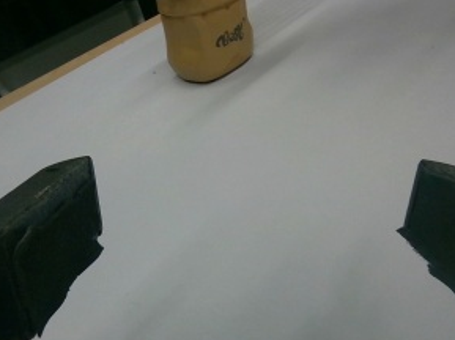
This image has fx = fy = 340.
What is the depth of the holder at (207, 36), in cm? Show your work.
Actual size ≈ 8.0 cm
Edges: (166, 40), (252, 40)
Size in the image = 252 − 166 = 86 px
Distance = focal length × actual size / size in the image = 340 × 8.0 / 86 = 31.6 cm
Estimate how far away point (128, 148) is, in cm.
26.7
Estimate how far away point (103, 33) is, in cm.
172.8
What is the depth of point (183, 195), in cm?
21.6
